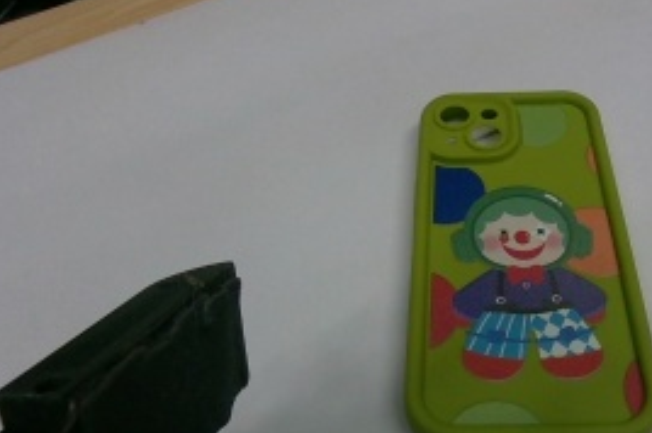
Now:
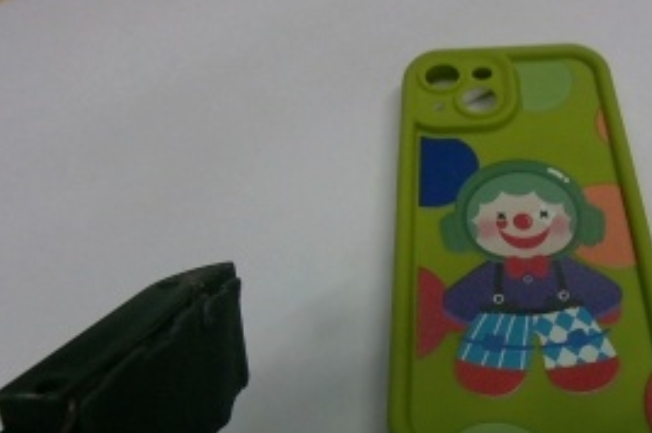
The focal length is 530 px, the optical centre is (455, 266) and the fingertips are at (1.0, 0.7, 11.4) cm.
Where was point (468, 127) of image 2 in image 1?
[476, 159]
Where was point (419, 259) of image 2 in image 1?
[433, 266]
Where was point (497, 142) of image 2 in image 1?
[501, 171]
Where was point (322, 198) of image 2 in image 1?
[347, 217]
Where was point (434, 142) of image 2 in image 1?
[447, 170]
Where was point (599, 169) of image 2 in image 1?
[589, 195]
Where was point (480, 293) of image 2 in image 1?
[485, 295]
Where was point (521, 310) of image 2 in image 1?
[520, 310]
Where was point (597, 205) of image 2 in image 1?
[586, 225]
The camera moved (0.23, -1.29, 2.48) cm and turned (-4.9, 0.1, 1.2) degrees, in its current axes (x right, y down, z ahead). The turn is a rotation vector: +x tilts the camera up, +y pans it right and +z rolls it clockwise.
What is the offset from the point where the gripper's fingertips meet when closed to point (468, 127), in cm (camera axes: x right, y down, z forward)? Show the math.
In image 1: (476, 159)
Lens distortion: small
Corrected for the turn = (476, 159) rotated by (4.9, -0.1, -1.2) degrees = (473, 110)
Shift in y = 110 - 127 = -17 px
Pixels from centre = 110 - 266 = -156 px
Depth = (focal length × move down - pixels from centre × move ahead) / shift = (530 × (-1.29) - (-156) × 2.48) / (-17) = (-683.7 - (-386.88)) / (-17) = -296.82 / (-17) = 17.5 cm
Right of the camera = (x - centre x) × depth / focal length = (468 - 455) × 17.5 / 530 = 0.4 cm
Down from the camera = (y - centre y) × depth / focal length = (127 - 266) × 17.5 / 530 = -4.6 cm
Offset = (right, down, depth) - fingertips = (0.4, -4.6, 17.5) - (1.0, 0.7, 11.4) = (-0.6, -5.3, 6.1) cm
Between the fingers? no
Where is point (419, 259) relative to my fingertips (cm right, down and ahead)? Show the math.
In image 1: (433, 266)
Lens distortion: small
Corrected for the turn = (433, 266) rotated by (4.9, -0.1, -1.2) degrees = (432, 221)
Shift in y = 221 - 259 = -38 px
Pixels from centre = 221 - 266 = -45 px
Depth = (focal length × move down - pixels from centre × move ahead) / shift = (530 × (-1.29) - (-45) × 2.48) / (-38) = (-683.7 - (-111.6)) / (-38) = -572.1 / (-38) = 15.1 cm
Right of the camera = (x - centre x) × depth / focal length = (419 - 455) × 15.1 / 530 = -1.0 cm
Down from the camera = (y - centre y) × depth / focal length = (259 - 266) × 15.1 / 530 = -0.2 cm
Offset = (right, down, depth) - fingertips = (-1.0, -0.2, 15.1) - (1.0, 0.7, 11.4) = (-2.0, -0.9, 3.7) cm
Between the fingers? no
